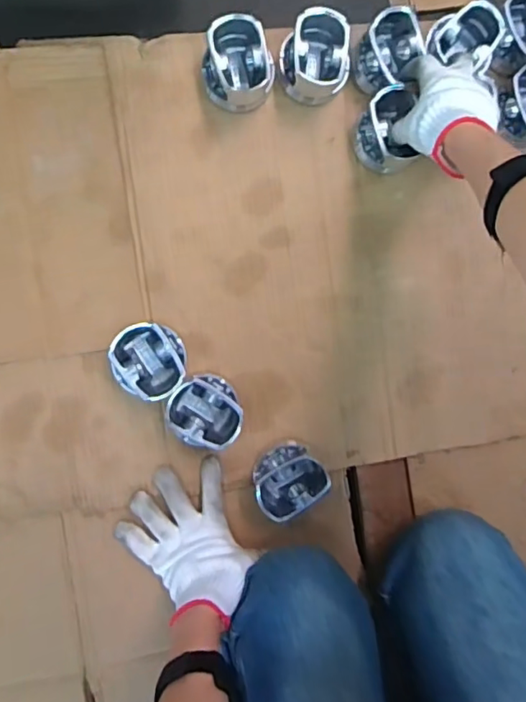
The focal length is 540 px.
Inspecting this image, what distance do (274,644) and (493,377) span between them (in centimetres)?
37.8

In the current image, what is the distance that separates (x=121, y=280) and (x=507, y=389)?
45.5cm

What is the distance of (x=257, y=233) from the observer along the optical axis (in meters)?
0.586

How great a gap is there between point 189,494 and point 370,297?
293 mm

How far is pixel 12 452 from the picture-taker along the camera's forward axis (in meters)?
0.554

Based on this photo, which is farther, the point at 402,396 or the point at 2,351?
the point at 402,396

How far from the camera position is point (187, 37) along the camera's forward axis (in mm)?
567

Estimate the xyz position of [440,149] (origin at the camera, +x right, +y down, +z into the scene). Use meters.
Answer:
(0.157, -0.178, 0.475)

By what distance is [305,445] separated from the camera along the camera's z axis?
60.0 centimetres

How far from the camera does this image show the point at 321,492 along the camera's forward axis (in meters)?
0.554

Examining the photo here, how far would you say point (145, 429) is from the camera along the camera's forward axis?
0.570 metres

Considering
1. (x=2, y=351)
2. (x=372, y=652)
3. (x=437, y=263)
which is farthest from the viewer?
(x=437, y=263)

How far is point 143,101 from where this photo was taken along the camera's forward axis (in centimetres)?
56.2

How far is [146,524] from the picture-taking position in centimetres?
56.5

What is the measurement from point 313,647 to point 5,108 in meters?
0.586

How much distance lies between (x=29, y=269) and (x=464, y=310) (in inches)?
18.86

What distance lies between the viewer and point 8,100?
1.761 ft

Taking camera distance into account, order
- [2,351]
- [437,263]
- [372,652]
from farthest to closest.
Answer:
[437,263] > [2,351] > [372,652]

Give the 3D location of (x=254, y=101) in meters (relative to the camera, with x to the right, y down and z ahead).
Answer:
(-0.010, -0.265, 0.574)

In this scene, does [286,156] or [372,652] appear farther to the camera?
[286,156]

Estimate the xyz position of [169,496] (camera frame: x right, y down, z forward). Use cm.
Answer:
(-9.8, 15.3, 56.9)

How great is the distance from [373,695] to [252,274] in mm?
414
